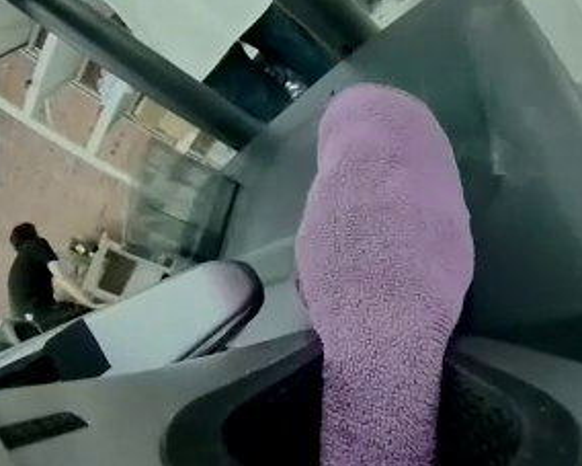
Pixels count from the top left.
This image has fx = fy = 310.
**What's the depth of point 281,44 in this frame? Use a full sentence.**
In this image, the depth of point 281,44 is roughly 0.814 m.

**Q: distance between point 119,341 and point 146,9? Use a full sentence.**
In the real scene, point 119,341 and point 146,9 are separated by 0.863 m, point to point.

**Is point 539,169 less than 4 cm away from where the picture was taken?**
No.

